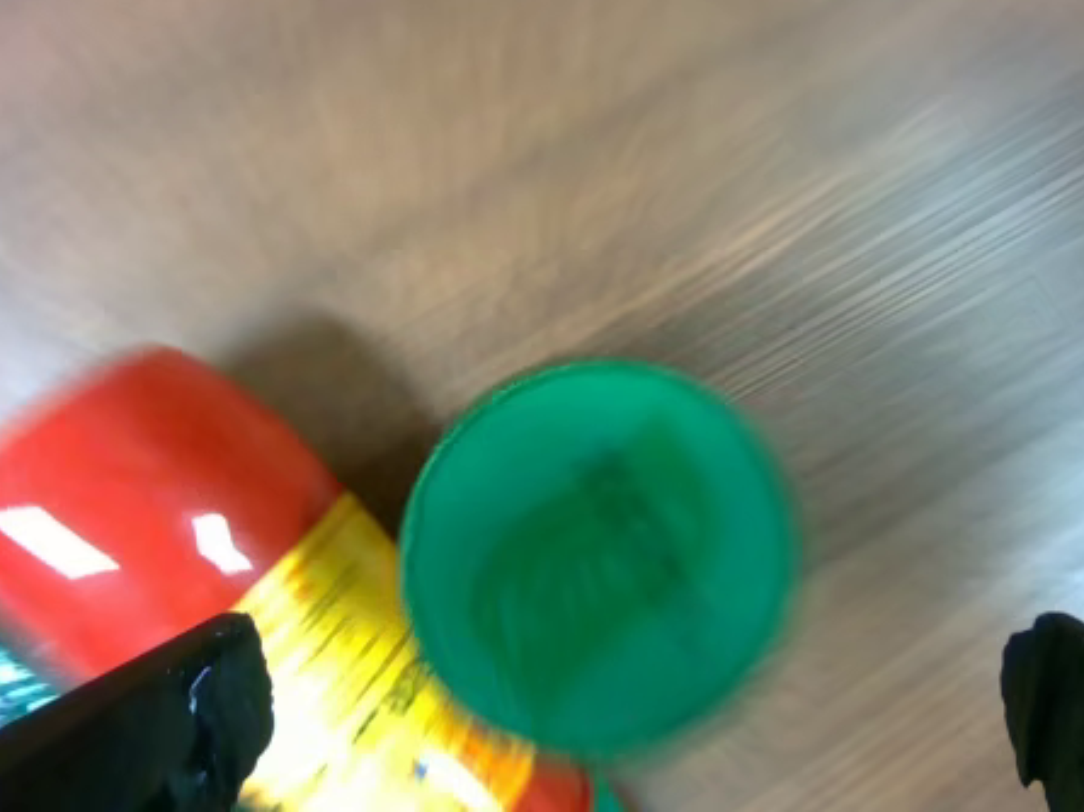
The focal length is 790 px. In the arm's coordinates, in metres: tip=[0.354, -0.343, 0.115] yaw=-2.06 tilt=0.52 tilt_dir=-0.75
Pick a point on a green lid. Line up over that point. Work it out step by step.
Green lid: pixel (602, 541)
Spot straight below the gripper: (610, 585)
Offset right in the picture ≈ -0.002 m
Offset up in the picture ≈ 0.007 m
Picture right, in the arm's axes = (cos(yaw), sin(yaw)) = (cos(-2.06), sin(-2.06)) = (-0.470, -0.883)
Picture up, in the arm's axes = (-sin(yaw), cos(yaw)) = (0.883, -0.470)
Move = offset right × picture right + offset up × picture up = -0.002 × (-0.470, -0.883) + 0.007 × (0.883, -0.470) = (0.007, -0.002) m
New position = tip + move = (0.354, -0.343) + (0.007, -0.002) = (0.361, -0.345) m
Length of the move = √(0.007² + (-0.002)²) = 0.007 m
Lined up before moving (within 0.02 m)? 0.007 < 0.02, so yes
